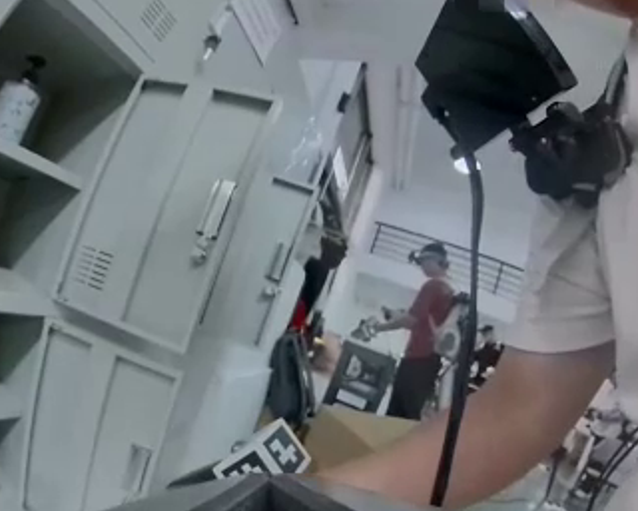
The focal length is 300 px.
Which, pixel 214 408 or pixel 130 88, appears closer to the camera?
pixel 130 88

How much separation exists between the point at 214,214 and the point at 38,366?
397 millimetres

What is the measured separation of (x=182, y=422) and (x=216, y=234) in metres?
0.75

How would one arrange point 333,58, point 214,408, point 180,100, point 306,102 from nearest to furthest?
point 180,100
point 214,408
point 306,102
point 333,58

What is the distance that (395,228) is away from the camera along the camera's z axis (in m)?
6.74

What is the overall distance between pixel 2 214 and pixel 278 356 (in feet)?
3.82

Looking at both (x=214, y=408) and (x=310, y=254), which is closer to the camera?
(x=214, y=408)

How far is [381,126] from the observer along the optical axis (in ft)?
18.32

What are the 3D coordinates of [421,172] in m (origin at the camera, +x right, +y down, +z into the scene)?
(2.267, -1.857, 6.824)

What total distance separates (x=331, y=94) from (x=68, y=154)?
8.227ft

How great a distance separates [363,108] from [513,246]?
4.12 m

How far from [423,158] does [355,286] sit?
3076 millimetres

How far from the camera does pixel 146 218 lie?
0.42m

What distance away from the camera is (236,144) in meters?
0.46

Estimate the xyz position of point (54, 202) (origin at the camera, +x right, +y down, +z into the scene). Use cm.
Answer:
(-49.3, -13.0, 45.6)

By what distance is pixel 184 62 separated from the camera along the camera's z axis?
0.55m

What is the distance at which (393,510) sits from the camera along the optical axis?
2.66 inches

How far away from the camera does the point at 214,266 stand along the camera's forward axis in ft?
1.37

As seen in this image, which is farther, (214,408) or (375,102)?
(375,102)

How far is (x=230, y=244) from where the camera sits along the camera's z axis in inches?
28.19

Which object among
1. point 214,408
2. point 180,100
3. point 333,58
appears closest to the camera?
point 180,100

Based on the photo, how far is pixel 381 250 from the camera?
668.7 centimetres

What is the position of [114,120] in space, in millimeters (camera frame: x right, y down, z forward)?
(-364, -273, 484)
